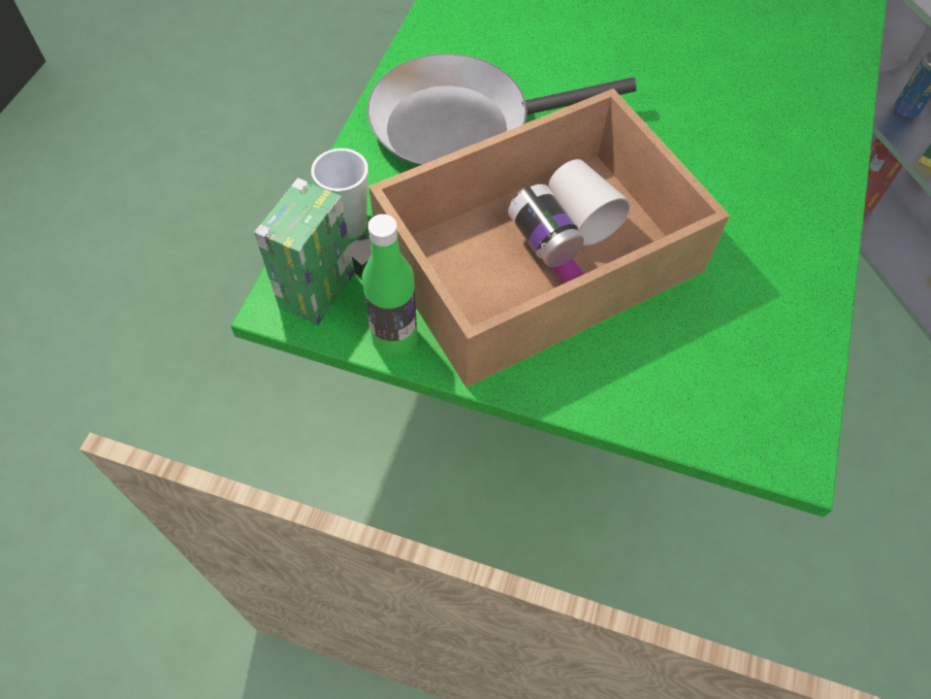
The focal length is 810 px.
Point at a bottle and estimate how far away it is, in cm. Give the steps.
Location: (389, 291)
Endpoints: (364, 287), (413, 283)
Apparent span = √((413 − 364)² + (287 − 283)²) = 49 px
Physical span ≈ 5.7 cm
Depth = focal length × physical span / apparent span = 810 × 5.7 / 49 = 94.2 cm
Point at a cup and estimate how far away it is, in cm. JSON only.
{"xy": [344, 175], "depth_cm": 111.7}
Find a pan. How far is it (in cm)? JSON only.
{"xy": [457, 105], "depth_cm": 128.3}
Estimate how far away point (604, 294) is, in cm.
102.5
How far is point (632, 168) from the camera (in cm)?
116.2
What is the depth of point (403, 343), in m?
1.031
